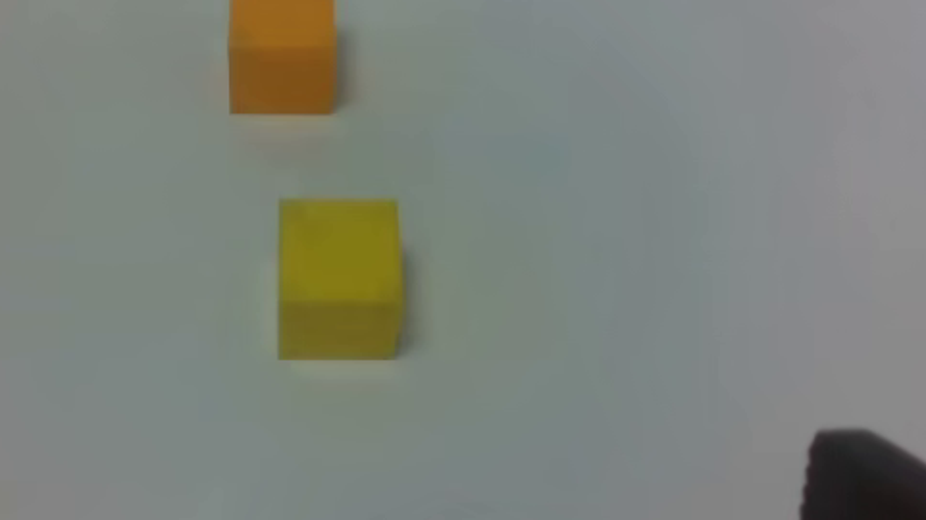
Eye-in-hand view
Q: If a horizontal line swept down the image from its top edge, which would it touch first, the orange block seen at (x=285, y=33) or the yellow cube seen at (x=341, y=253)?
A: The orange block.
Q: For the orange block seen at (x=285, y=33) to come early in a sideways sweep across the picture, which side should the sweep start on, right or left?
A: Left.
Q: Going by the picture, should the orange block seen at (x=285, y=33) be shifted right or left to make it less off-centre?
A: Right.
